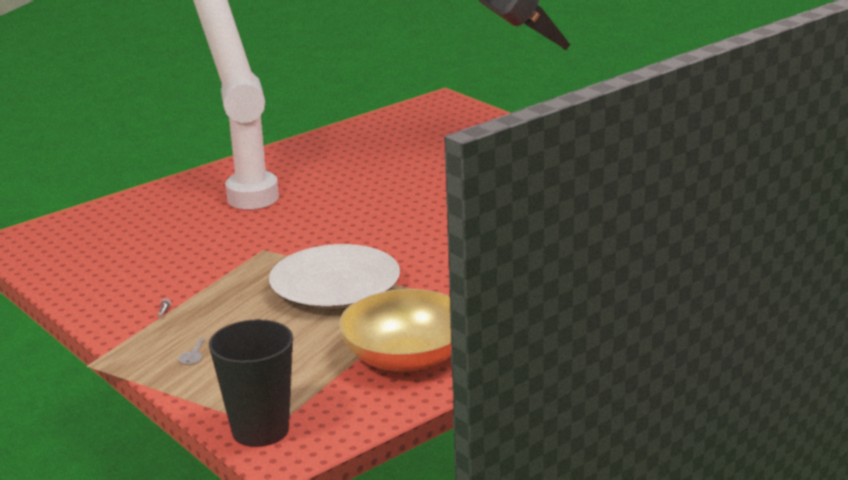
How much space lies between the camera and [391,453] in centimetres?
149.0

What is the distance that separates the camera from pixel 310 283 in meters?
1.791

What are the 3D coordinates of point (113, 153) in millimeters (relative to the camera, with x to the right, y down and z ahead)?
(-868, -242, 3878)

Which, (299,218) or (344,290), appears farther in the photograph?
(299,218)

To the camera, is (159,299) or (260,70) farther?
(260,70)

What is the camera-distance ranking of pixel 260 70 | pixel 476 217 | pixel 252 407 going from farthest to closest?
1. pixel 260 70
2. pixel 252 407
3. pixel 476 217

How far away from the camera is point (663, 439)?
1.212m

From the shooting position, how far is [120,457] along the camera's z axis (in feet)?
8.389

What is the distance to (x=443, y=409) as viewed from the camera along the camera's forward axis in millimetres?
1525

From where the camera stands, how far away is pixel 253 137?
6.483ft

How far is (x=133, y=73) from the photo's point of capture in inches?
176.36

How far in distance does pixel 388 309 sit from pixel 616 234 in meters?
0.635

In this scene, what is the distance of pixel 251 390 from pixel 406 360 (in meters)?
0.198

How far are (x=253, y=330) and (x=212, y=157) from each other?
2391 mm

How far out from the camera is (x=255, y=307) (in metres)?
1.748

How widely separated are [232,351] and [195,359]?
0.160 m

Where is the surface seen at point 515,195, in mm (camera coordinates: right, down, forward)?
(65, -32, 989)
